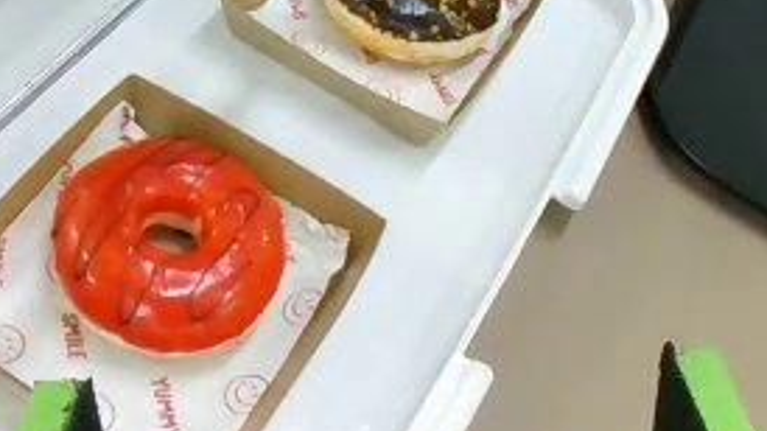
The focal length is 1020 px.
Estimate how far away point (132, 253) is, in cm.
38.0
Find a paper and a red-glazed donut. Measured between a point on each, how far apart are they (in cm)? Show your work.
Paper: pixel (174, 410), depth ≈ 37.7 cm
Red-glazed donut: pixel (174, 303), depth ≈ 37.4 cm
Difference in the image plane ≈ 4.4 cm
Depth difference = 37.7 - 37.4 = 0.3 cm
Straight-line distance = sqrt(difference in the image plane^2 + depth difference^2) = sqrt(4.4^2 + 0.3^2) = 4.4 cm
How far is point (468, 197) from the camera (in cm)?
47.1
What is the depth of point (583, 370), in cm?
43.0
